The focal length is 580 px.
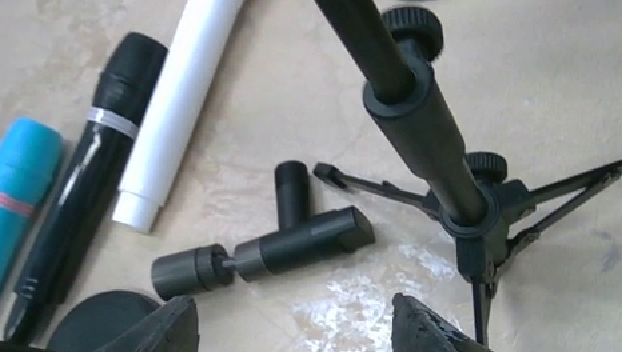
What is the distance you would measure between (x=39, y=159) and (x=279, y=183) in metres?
0.22

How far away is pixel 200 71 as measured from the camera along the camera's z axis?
39.9 centimetres

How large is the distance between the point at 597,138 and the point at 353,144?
128 millimetres

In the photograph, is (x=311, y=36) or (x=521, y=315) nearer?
(x=521, y=315)

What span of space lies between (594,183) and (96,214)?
31.5cm

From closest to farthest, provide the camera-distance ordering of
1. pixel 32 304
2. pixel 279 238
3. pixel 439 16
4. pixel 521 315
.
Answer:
pixel 521 315
pixel 279 238
pixel 439 16
pixel 32 304

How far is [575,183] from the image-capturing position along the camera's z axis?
24.6 centimetres

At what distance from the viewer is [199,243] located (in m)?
0.37

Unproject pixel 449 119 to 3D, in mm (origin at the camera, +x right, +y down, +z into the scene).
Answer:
(38, -15, 162)

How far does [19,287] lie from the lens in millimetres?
384

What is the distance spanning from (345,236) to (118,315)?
159 millimetres

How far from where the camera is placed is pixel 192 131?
0.41 meters

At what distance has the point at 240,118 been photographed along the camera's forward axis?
395mm

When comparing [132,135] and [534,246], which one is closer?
[534,246]

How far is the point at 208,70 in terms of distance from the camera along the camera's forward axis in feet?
1.32

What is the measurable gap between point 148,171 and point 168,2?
0.575 ft

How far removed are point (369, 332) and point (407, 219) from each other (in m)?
0.06

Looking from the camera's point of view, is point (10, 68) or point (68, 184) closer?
point (68, 184)

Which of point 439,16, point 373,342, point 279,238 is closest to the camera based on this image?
point 373,342

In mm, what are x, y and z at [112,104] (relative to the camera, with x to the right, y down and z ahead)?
(-137, -49, 403)

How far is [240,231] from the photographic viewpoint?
13.98 inches

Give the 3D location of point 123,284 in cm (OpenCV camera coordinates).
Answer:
(-12.7, 7.3, 38.2)

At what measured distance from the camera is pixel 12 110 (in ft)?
1.75
